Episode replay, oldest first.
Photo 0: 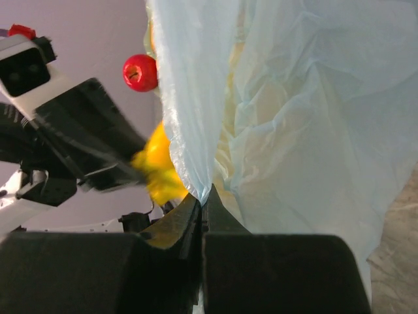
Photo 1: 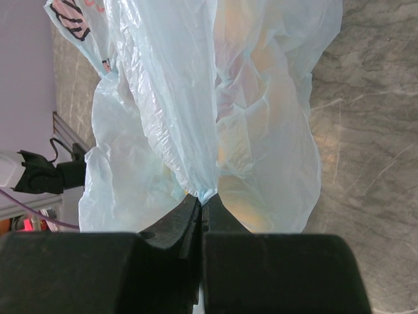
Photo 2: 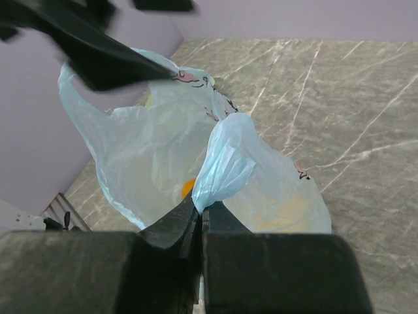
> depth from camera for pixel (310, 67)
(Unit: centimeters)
60.0 centimeters
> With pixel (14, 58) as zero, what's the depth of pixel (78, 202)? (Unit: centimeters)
11.2 centimeters
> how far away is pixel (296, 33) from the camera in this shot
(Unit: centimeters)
66.1 centimeters
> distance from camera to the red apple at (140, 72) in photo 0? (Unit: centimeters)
51.9 centimeters
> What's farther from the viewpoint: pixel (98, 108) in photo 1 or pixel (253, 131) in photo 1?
pixel (98, 108) in photo 1
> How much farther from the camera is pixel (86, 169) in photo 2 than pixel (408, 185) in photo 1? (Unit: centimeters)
65.7 centimeters
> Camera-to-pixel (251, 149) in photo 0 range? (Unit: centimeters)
23.4 centimeters
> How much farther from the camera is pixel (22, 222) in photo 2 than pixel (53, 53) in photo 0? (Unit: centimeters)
24.3 centimeters
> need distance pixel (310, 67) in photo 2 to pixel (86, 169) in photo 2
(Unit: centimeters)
72.6 centimeters
